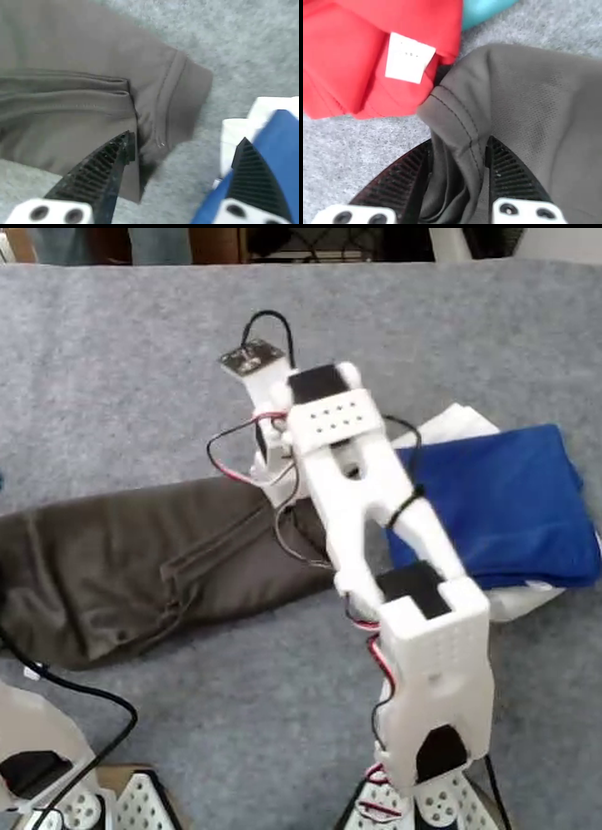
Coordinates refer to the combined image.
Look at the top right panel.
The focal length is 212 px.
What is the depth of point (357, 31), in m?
0.093
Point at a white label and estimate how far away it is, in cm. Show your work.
Location: (408, 58)
Opposite edges: (387, 54), (428, 63)
Size in pixels = √((428 - 387)² + (63 - 54)²) = 42 px
True size ≈ 1.6 cm
Distance from the camera = focal length × true size / size in pixels = 212 × 1.6 / 42 = 8.1 cm
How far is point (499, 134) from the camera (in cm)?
13.0
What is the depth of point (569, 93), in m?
0.117
